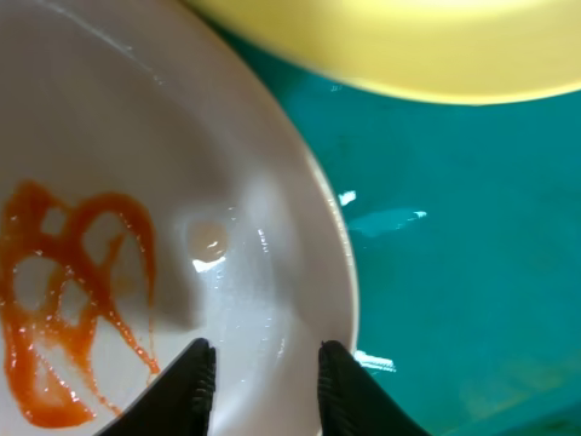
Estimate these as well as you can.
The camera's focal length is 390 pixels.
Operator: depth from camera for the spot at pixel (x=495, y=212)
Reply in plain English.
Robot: About 4.6 in from the camera.
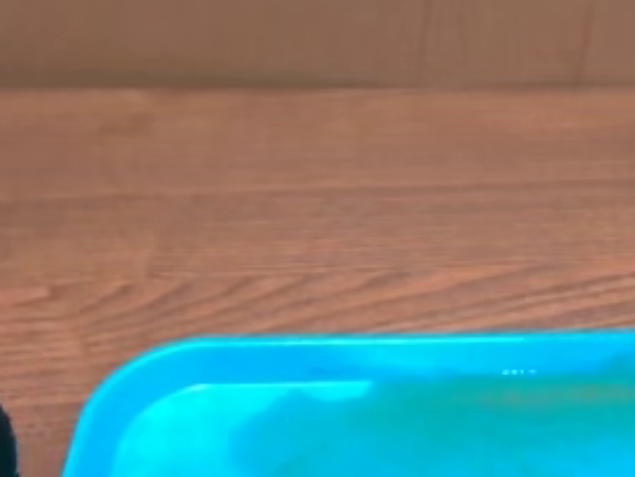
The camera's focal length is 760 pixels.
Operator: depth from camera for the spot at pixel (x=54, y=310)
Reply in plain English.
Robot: About 15.2 in from the camera.
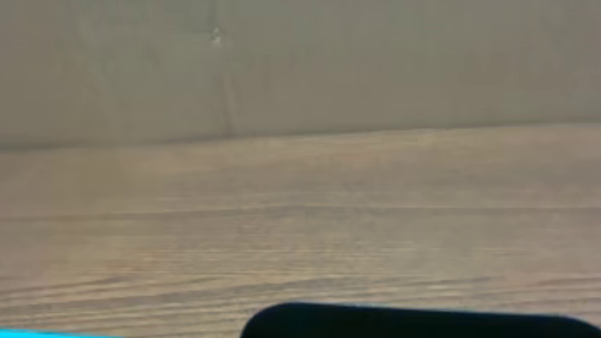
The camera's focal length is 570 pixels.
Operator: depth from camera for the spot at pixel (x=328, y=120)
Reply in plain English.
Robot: About 25.1 in from the camera.
